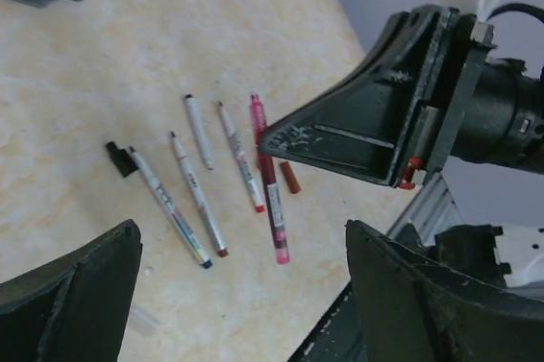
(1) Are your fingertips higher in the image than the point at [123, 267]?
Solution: Yes.
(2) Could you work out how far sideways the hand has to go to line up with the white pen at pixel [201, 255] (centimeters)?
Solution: 4.0 cm to the left, approximately.
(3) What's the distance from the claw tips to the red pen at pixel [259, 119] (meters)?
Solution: That's about 0.101 m.
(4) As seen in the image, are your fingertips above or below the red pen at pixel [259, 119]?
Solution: In the image, the fingertips are below the red pen at pixel [259, 119].
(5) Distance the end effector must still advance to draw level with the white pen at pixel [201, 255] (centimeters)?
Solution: 9.3 cm in the pointing direction.
